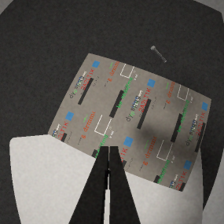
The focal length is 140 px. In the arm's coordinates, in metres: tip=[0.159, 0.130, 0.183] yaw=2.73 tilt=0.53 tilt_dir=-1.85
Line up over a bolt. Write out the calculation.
Bolt: at (158, 53)
Spot straight below the gripper: (116, 151)
Gap right in the picture ≈ 0.084 m
Gap up in the picture ≈ 0.181 m
Picture right, in the arm's axes = (cos(yaw), sin(yaw)) = (cos(2.73), sin(2.73)) = (-0.916, 0.400)
Picture up, in the arm's axes = (-sin(yaw), cos(yaw)) = (-0.400, -0.916)
Move = gap right · picture right + gap up · picture up = 0.084 · (-0.916, 0.400) + 0.181 · (-0.400, -0.916) = (-0.149, -0.132) m
Goal = tip + move = (0.159, 0.130) + (-0.149, -0.132) = (0.010, -0.002) m
Distance to move = √((-0.149)² + (-0.132)²) = 0.199 m
Lined up before the move (within 0.02 m)? 0.199 ≥ 0.02, so no
